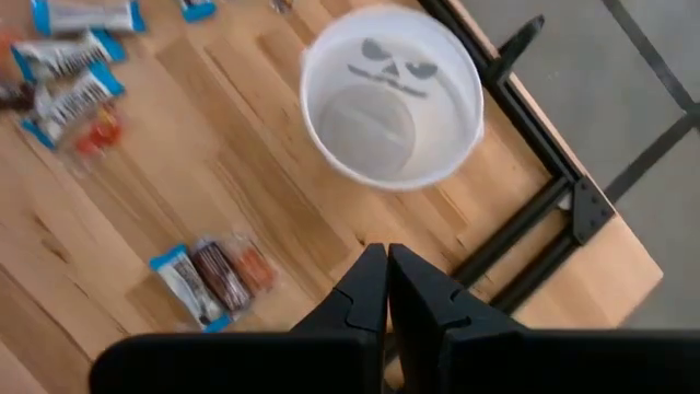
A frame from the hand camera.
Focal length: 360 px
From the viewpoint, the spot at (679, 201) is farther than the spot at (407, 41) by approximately 118.3 cm.
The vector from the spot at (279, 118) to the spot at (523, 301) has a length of 33.3 cm.
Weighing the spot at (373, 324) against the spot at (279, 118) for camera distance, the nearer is the spot at (373, 324).
